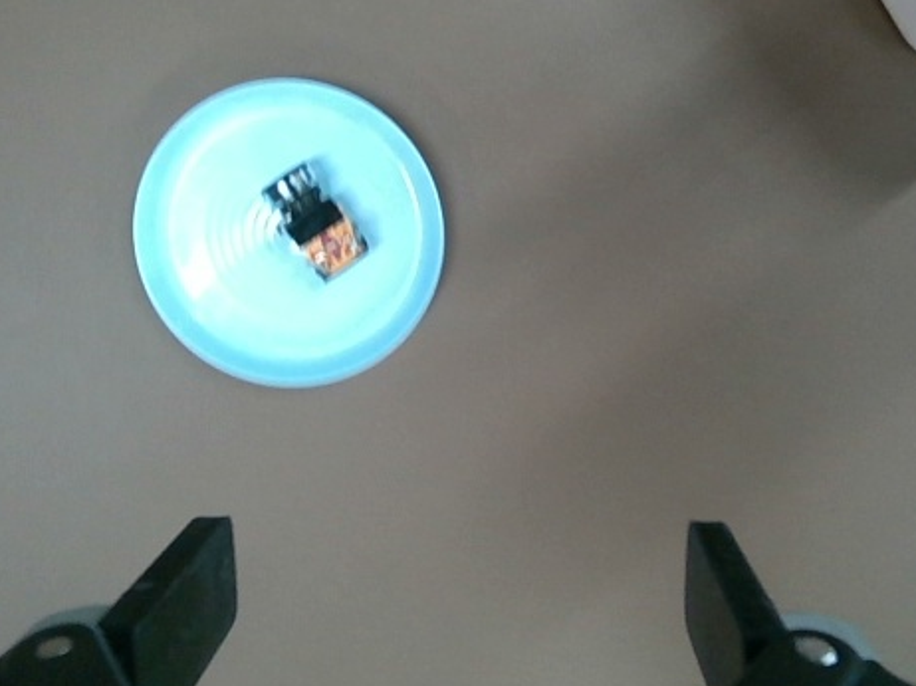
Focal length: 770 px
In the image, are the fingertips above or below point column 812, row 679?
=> Above.
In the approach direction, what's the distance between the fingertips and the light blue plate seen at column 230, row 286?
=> 31.9 cm.
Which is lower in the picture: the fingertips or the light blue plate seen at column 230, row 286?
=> The fingertips.
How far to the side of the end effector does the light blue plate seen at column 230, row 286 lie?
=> Left: 16.3 cm.
